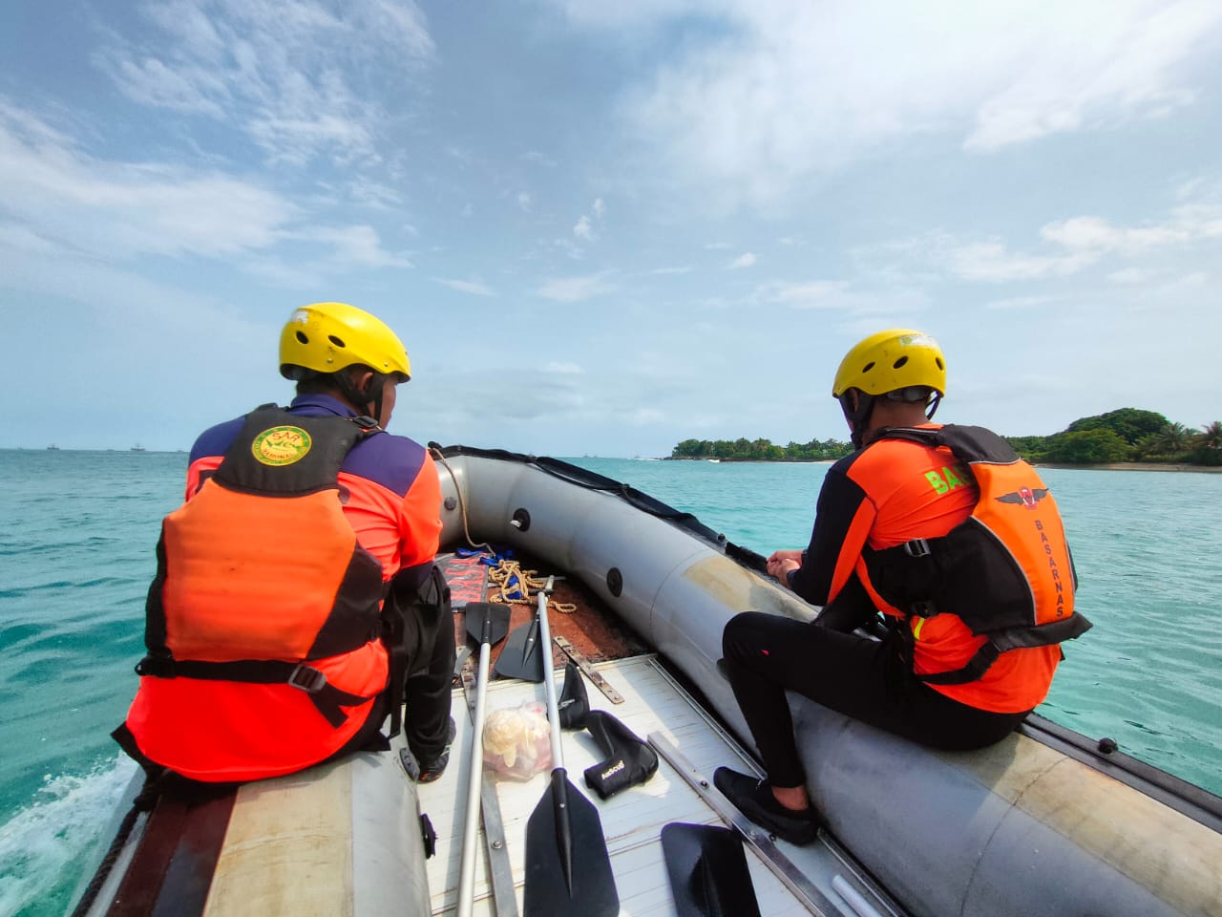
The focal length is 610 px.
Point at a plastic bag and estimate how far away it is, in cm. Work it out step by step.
Position in the image: (518, 741)
Endpoints: (507, 777), (531, 701)
Apparent size = √((531 - 507)² + (777 - 701)²) = 80 px
Real size ≈ 18.4 cm
Depth = focal length × real size / apparent size = 610 × 18.4 / 80 = 140.3 cm
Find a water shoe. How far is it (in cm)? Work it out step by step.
Position in the image: (767, 807)
Endpoints: (714, 773), (814, 838)
Apparent size = √((814 - 714)² + (838 - 773)²) = 119 px
Real size ≈ 25.5 cm
Depth = focal length × real size / apparent size = 610 × 25.5 / 119 = 130.7 cm
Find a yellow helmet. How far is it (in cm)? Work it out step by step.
Position in the image: (339, 341)
Endpoints: (280, 336), (406, 351)
Apparent size = √((406 - 280)² + (351 - 336)²) = 127 px
Real size ≈ 25.1 cm
Depth = focal length × real size / apparent size = 610 × 25.1 / 127 = 120.6 cm
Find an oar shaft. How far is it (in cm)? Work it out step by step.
Position in the image: (549, 679)
Endpoints: (549, 579), (558, 767)
Apparent size = √((558 - 549)² + (767 - 579)²) = 188 px
Real size ≈ 46.2 cm
Depth = focal length × real size / apparent size = 610 × 46.2 / 188 = 149.9 cm
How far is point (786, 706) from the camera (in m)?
1.301
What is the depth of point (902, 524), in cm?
109.4
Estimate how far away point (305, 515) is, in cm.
89.6
